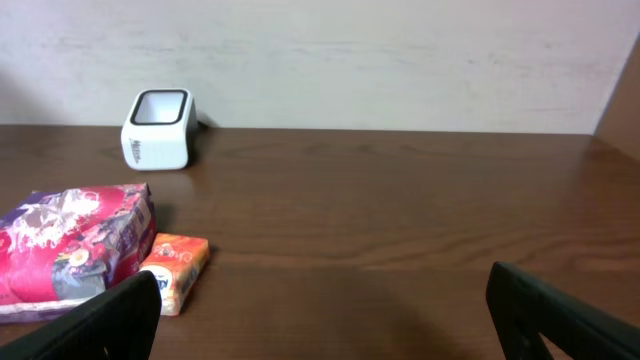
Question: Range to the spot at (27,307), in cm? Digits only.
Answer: 24.0

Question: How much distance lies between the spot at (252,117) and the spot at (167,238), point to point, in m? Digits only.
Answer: 0.332

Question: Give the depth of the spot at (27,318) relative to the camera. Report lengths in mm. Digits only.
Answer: 245

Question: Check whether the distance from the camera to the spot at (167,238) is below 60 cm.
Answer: yes

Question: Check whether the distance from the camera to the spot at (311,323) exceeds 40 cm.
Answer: no

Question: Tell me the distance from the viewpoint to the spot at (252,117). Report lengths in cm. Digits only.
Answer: 58.6

